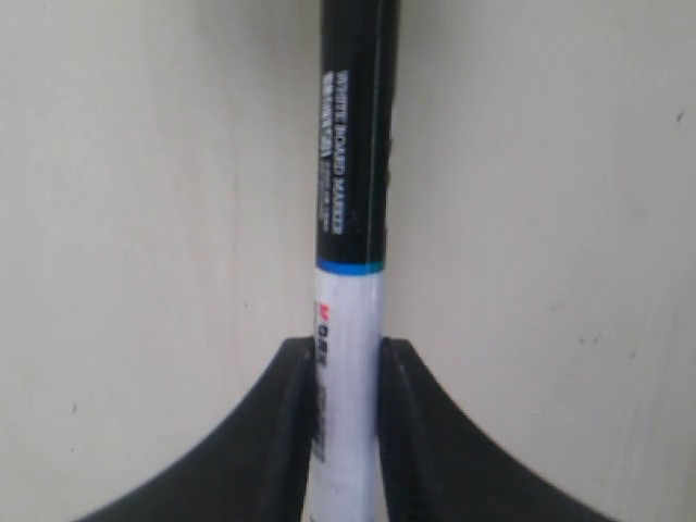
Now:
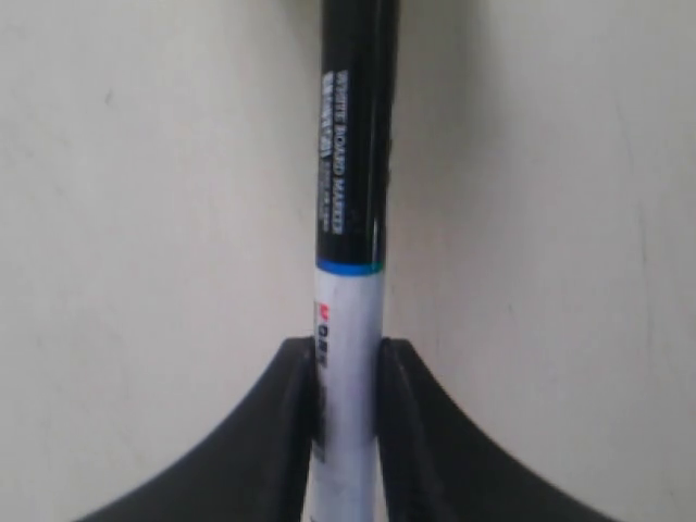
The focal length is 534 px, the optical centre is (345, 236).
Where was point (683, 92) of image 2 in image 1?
out of view
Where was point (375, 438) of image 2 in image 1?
moved
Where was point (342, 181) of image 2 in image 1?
moved
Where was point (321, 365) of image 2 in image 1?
moved
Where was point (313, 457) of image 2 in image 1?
moved
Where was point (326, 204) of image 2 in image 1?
moved
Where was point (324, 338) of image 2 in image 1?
moved
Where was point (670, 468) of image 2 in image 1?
out of view
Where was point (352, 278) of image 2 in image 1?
moved
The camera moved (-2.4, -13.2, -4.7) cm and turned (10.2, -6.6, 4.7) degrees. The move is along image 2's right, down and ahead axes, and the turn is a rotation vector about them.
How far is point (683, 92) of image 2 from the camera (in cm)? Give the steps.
Same point in image 1: out of view, so can't triangulate
Depth by eye ≈ 15.4 cm
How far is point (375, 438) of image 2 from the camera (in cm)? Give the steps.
Same point in image 1: it moved, so can't triangulate
Depth by eye ≈ 11.0 cm
